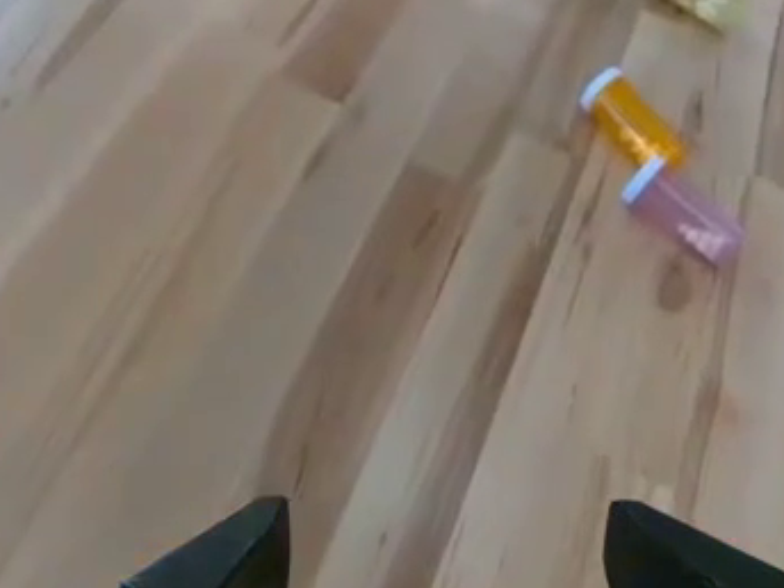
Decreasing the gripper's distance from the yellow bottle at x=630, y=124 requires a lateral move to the right.
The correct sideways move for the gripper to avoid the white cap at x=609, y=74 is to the left.
